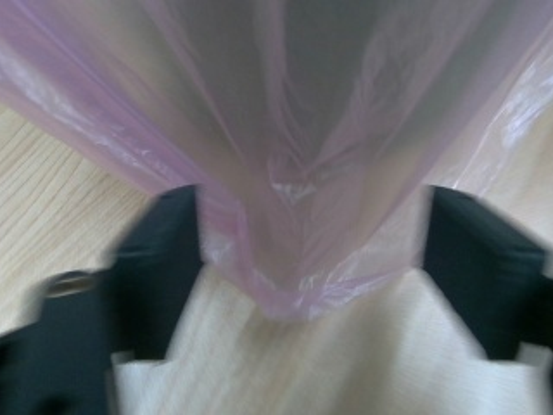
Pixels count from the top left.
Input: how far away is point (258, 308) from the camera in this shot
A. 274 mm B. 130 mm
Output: B.
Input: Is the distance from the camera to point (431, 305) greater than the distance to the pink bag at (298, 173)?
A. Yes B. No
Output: B.
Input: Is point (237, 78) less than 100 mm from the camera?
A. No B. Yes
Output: A.
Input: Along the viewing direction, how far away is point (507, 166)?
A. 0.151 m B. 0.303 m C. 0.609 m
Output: A.
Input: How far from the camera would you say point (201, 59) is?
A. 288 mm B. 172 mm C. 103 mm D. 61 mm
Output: B.
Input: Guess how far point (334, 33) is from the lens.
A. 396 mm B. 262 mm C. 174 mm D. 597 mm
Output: C.
